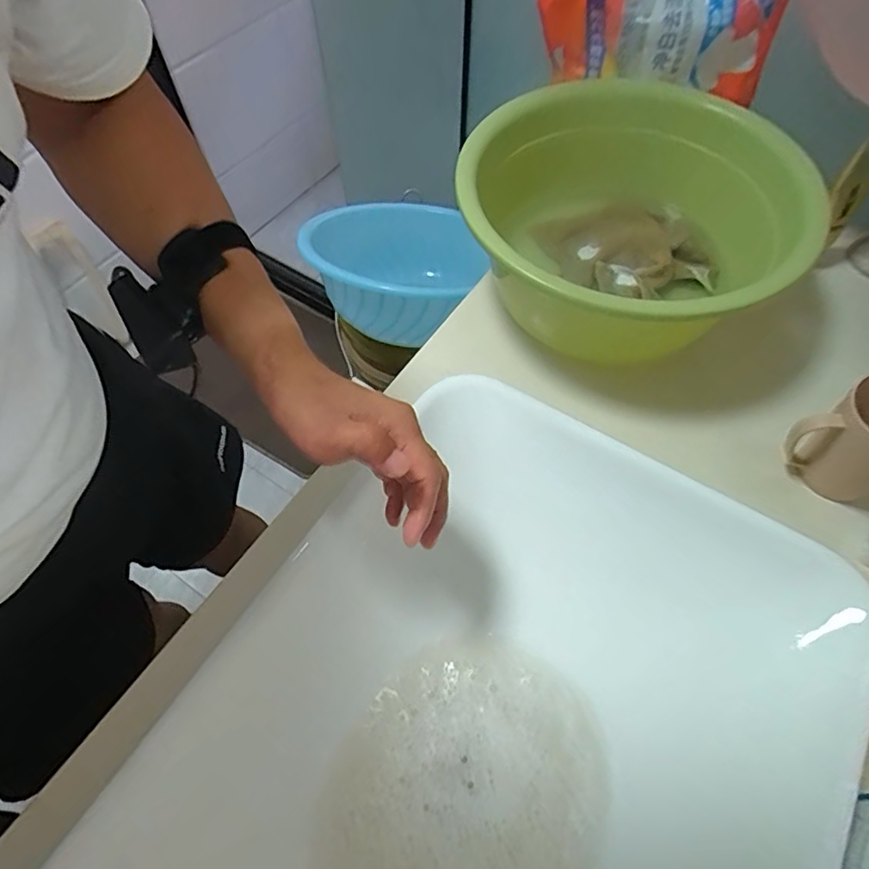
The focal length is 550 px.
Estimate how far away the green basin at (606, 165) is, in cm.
57.1
